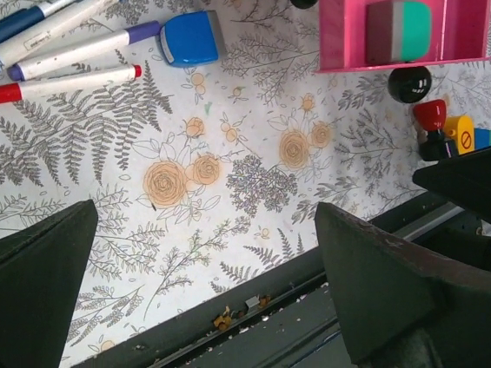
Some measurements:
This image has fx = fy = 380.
> Would the green eraser @ (398, 18) go between two walls 4 inches apart?
yes
> Give me the depth of the green eraser @ (398, 18).
10.3 inches
